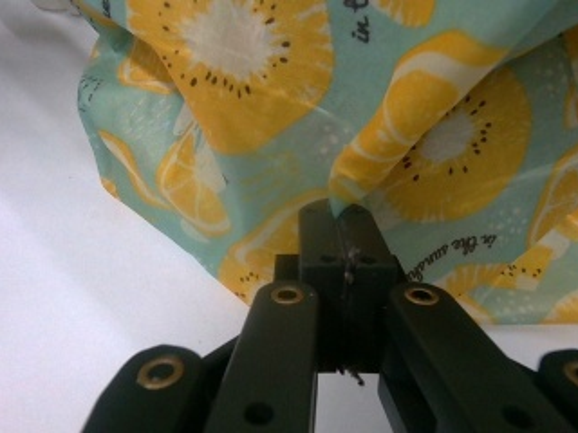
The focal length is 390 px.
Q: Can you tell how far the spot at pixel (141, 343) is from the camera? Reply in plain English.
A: From where the picture was taken, the spot at pixel (141, 343) is about 0.146 meters away.
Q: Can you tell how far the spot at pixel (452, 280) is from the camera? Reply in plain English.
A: From where the picture was taken, the spot at pixel (452, 280) is about 0.119 meters away.
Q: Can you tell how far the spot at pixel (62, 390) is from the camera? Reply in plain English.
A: From where the picture was taken, the spot at pixel (62, 390) is about 0.138 meters away.
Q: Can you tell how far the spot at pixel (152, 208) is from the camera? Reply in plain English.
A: From where the picture was taken, the spot at pixel (152, 208) is about 0.163 meters away.
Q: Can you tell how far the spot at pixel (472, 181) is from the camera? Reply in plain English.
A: From where the picture was taken, the spot at pixel (472, 181) is about 0.113 meters away.
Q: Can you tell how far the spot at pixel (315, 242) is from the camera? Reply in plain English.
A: From where the picture was taken, the spot at pixel (315, 242) is about 0.088 meters away.
